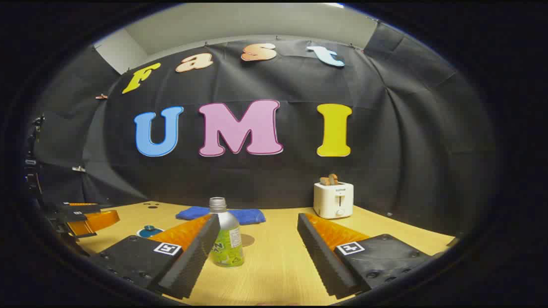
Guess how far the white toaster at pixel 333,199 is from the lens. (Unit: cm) That's 52.1 cm.
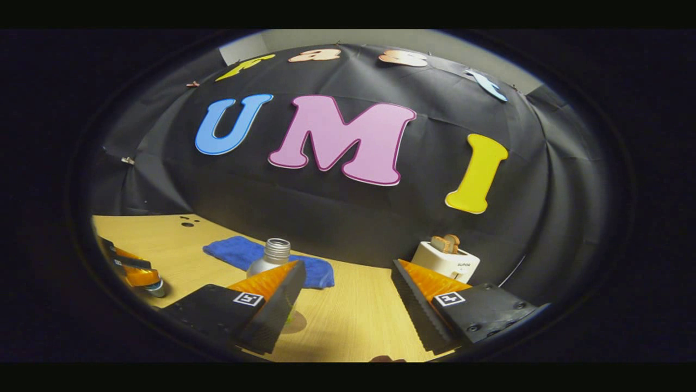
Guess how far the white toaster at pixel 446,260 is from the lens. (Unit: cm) That's 33.1 cm.
